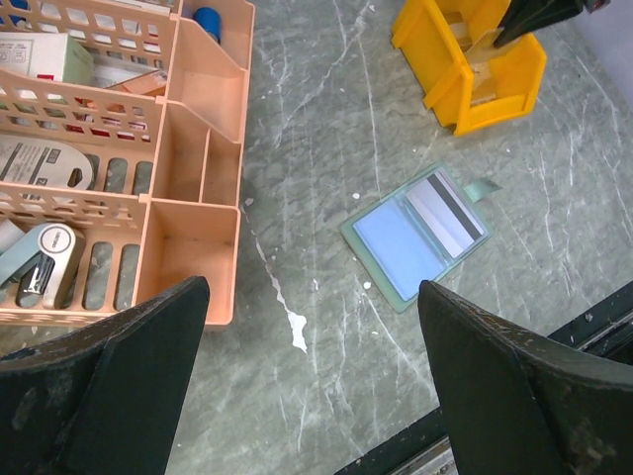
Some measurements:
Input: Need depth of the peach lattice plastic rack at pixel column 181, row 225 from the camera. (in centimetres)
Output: 31.5 centimetres, roughly.
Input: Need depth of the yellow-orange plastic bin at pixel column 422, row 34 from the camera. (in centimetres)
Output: 43.7 centimetres, roughly.
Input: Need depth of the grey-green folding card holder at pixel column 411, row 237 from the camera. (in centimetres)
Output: 40.4 centimetres, roughly.
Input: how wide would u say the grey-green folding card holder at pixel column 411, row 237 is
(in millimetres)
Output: 101 millimetres wide.
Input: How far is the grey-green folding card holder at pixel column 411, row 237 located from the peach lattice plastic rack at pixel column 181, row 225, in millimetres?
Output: It comes to 228 millimetres.
